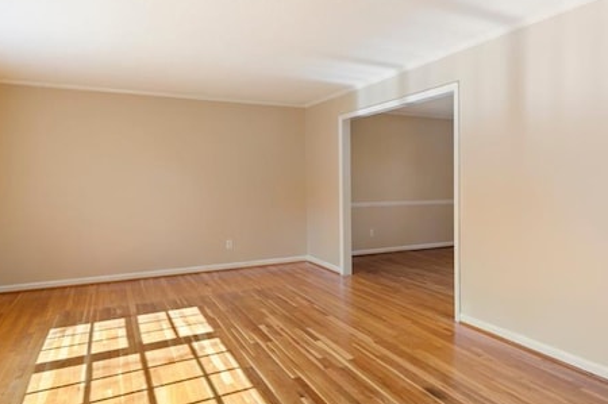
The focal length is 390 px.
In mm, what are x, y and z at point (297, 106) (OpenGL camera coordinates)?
(-110, 1528, -6092)

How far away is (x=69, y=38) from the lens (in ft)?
9.98

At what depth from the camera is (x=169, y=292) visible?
177 inches

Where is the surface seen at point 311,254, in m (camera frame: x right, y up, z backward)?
(0.10, -0.82, -6.19)

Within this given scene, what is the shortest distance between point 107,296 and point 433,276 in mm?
4051

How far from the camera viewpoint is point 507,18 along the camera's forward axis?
9.57 feet

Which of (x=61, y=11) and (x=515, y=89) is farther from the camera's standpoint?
(x=515, y=89)

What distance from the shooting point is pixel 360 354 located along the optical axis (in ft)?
9.60

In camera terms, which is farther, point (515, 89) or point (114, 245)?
point (114, 245)

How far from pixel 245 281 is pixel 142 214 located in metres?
1.64

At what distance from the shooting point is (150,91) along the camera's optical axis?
495cm

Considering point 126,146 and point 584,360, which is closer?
point 584,360

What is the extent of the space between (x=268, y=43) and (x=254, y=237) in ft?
10.6

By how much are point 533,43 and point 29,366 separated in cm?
431

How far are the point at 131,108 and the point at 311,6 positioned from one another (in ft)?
10.8

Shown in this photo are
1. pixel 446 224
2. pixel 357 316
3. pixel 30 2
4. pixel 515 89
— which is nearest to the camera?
pixel 30 2

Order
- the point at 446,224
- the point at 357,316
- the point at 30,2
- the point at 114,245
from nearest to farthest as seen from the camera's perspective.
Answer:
the point at 30,2
the point at 357,316
the point at 114,245
the point at 446,224

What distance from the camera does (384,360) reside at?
2850 millimetres

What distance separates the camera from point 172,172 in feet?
17.2

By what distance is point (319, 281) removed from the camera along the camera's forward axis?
502 cm

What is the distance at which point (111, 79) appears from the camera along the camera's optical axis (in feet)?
14.2

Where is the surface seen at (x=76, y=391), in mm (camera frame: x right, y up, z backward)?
(-1392, -1148, -2360)

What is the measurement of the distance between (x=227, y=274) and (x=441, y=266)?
311 cm
